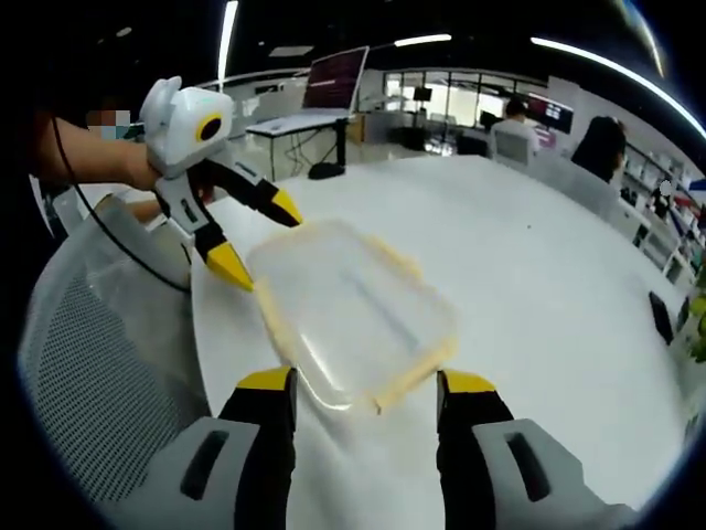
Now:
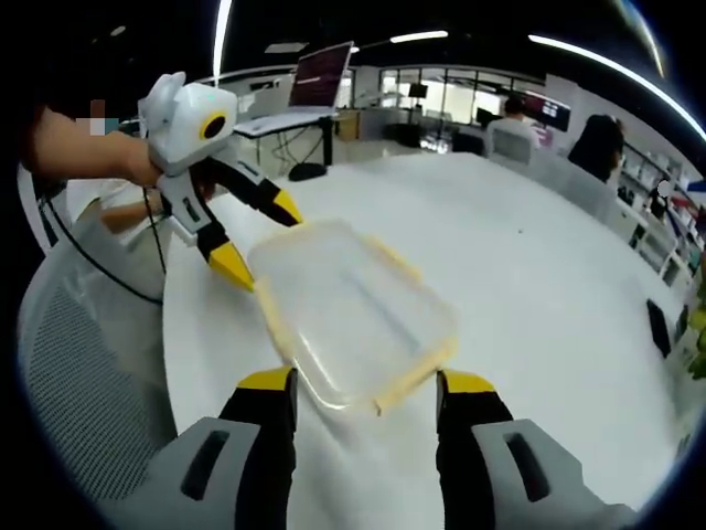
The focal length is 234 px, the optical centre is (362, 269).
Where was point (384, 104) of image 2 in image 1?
[388, 107]
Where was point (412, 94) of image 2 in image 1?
[416, 97]
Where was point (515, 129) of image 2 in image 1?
[516, 130]
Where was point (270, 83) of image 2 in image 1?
[275, 86]
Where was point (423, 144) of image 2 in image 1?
[427, 147]
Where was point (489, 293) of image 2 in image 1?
[506, 278]
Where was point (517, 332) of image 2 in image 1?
[534, 312]
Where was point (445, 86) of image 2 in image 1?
[448, 89]
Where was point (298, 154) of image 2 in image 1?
[310, 155]
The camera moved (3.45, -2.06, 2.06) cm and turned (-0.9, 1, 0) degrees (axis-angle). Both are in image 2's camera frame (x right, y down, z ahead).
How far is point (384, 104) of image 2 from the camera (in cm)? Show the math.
Same point in image 1: (388, 107)
Lens distortion: too large to triangulate
Depth ≈ 440.7 cm
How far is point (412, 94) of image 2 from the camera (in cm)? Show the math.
Same point in image 1: (416, 97)
Lens distortion: too large to triangulate
Depth ≈ 361.1 cm
